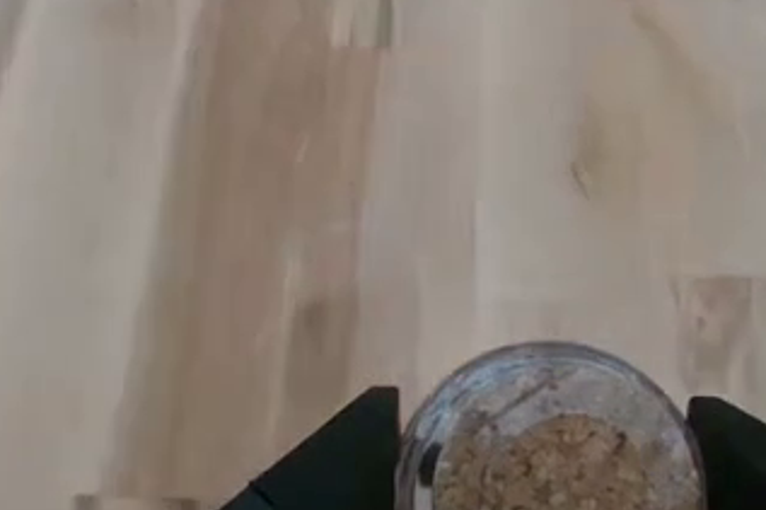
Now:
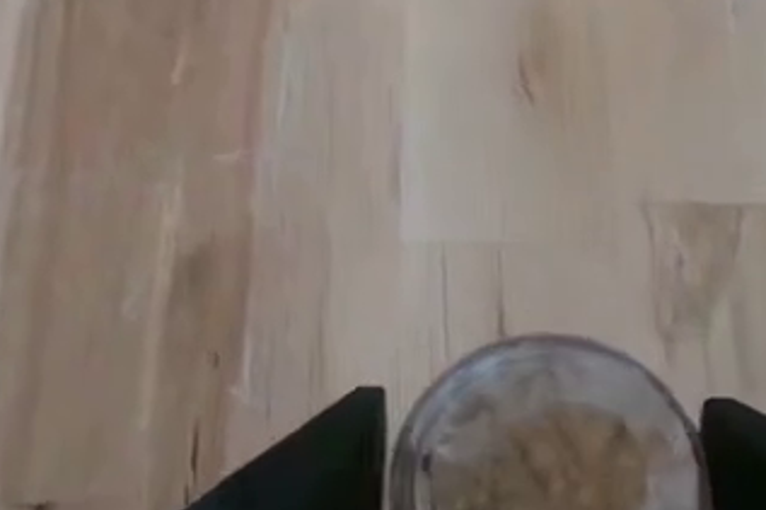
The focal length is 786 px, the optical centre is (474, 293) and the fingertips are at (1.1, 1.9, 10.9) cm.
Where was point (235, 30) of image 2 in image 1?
[345, 127]
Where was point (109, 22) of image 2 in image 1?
[246, 119]
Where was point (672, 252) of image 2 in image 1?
[695, 316]
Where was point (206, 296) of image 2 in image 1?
[320, 340]
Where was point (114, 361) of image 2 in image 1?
[246, 388]
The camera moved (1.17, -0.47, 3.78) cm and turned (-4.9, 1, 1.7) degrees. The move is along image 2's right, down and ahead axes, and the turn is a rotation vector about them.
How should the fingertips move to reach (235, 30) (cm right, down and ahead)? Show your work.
Match in image 1: (345, 127)
Lens distortion: small
With the camera's turn undone = (345, 127) rotated by (4.9, -1, -1.7) degrees = (322, 59)
Shift in x = 322 − 235 = 87 px
Pixels from centre = 322 − 474 = -152 px
Depth = (focal length × move right − pixels from centre × move ahead) / shift = (786 × 1.17 − (-152) × 3.78) / 87 = (919.62 − (-574.56)) / 87 = 1494.18 / 87 = 17.2 cm
Right of the camera = (x − centre x) × depth / focal length = (235 − 474) × 17.2 / 786 = -5.2 cm
Down from the camera = (y − centre y) × depth / focal length = (30 − 293) × 17.2 / 786 = -5.8 cm
Offset = (right, down, depth) − fingertips = (-5.2, -5.8, 17.2) − (1.1, 1.9, 10.9) = (-6.3, -7.7, 6.3) cm
Is that point where the fingertips would close? no
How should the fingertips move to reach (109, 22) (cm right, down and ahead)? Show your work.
Match in image 1: (246, 119)
Lens distortion: small
With the camera's turn undone = (246, 119) rotated by (4.9, -1, -1.7) degrees = (219, 53)
Shift in x = 219 − 109 = 110 px
Pixels from centre = 219 − 474 = -255 px
Depth = (focal length × move right − pixels from centre × move ahead) / shift = (786 × 1.17 − (-255) × 3.78) / 110 = (919.62 − (-963.9)) / 110 = 1883.52 / 110 = 17.1 cm
Right of the camera = (x − centre x) × depth / focal length = (109 − 474) × 17.1 / 786 = -7.9 cm
Down from the camera = (y − centre y) × depth / focal length = (22 − 293) × 17.1 / 786 = -5.9 cm
Offset = (right, down, depth) − fingertips = (-7.9, -5.9, 17.1) − (1.1, 1.9, 10.9) = (-9.0, -7.8, 6.2) cm
Is that point where the fingertips would close? no
